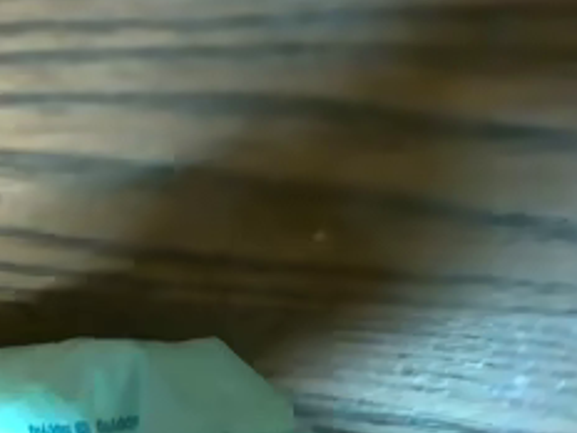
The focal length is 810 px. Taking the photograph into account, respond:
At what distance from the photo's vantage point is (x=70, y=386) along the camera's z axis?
9.6 centimetres

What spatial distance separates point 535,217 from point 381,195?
1.6 centimetres

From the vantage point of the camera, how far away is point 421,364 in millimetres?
99

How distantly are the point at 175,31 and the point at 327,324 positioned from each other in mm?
39

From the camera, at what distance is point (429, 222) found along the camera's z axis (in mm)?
90

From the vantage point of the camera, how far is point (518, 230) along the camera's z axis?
89mm

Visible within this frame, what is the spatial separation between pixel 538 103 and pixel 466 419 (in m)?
0.040

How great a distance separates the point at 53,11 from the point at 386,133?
38 millimetres

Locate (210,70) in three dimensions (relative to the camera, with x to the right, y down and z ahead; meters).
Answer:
(-0.009, -0.015, 0.087)

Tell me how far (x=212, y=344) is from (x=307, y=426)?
1.7 centimetres

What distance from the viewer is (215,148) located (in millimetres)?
91

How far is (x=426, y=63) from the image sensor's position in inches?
3.27

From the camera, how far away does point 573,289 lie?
0.091 meters

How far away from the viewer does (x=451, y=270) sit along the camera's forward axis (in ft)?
0.304

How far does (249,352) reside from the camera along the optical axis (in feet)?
0.336

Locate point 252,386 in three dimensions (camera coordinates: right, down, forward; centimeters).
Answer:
(-0.5, 2.2, 10.2)

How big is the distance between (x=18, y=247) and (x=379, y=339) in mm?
47

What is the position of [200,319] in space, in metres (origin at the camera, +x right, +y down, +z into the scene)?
(-0.011, 0.013, 0.101)
